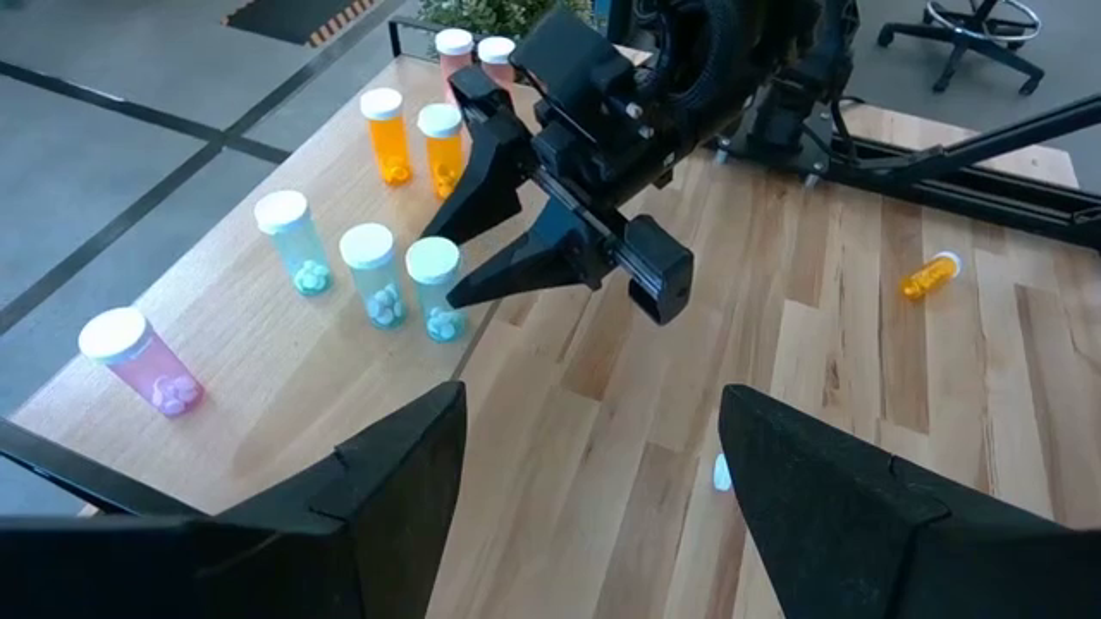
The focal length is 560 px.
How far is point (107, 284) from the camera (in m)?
1.545
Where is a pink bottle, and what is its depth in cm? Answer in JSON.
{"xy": [121, 343], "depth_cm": 24.0}
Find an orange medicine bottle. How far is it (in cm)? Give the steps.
Position in the image: (941, 267)
Opposite edges: (903, 294), (957, 257)
Span in pixels = √((957 − 903)² + (294 − 257)²) = 65 px
True span ≈ 6.4 cm
Depth = focal length × true span ÷ span in pixels = 560 × 6.4 ÷ 65 = 55.1 cm
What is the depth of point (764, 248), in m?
0.579
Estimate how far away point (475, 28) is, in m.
0.519
